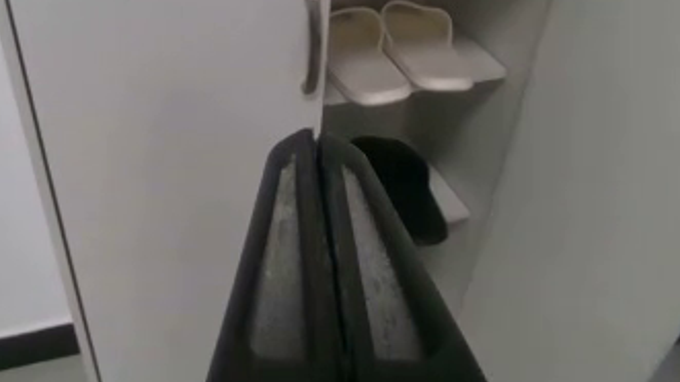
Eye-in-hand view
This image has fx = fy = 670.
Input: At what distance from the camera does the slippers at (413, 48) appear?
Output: Approximately 27.0 inches.
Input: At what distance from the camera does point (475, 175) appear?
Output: Approximately 31.1 inches.
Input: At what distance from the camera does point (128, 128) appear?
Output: Approximately 19.0 inches.
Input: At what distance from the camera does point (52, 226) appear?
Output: Approximately 19.5 inches.
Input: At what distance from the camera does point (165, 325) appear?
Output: Approximately 24.9 inches.
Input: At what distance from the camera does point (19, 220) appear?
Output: Approximately 31.6 inches.
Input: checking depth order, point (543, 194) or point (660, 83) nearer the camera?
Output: Point (660, 83).
